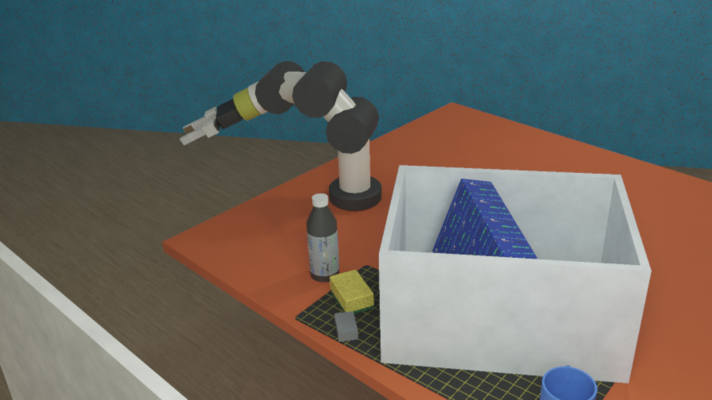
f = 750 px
camera to the sponge at (351, 292) distance pls
Tell me briefly.
About 1.37 m.

camera to the block at (346, 326) distance pls
Tell me briefly.
About 1.31 m.

camera to the bottle at (322, 240) distance pls
Tell me briefly.
About 1.42 m.

camera to the point at (341, 189) distance pls
Tell me briefly.
About 1.72 m.

